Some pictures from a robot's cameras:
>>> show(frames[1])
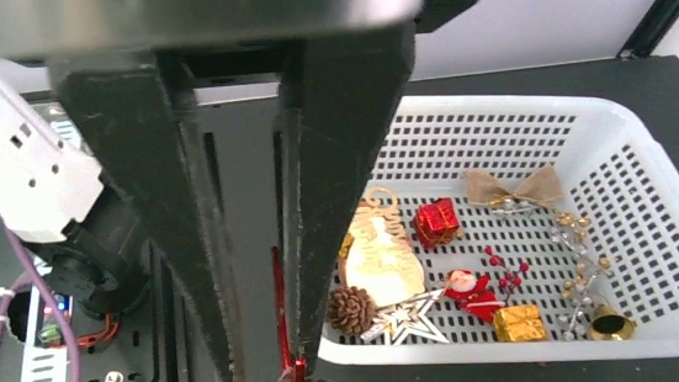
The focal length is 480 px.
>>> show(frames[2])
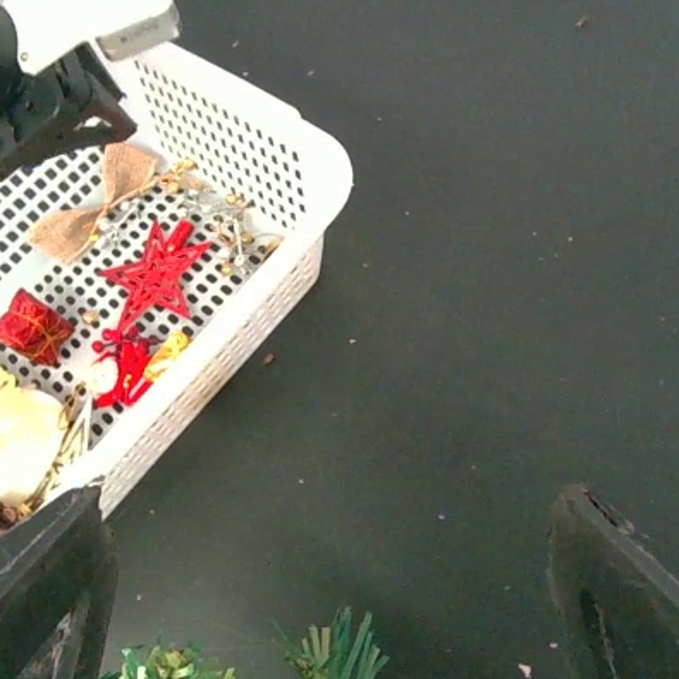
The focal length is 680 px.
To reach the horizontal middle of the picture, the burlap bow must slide right.
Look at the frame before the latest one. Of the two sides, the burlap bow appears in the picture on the right.
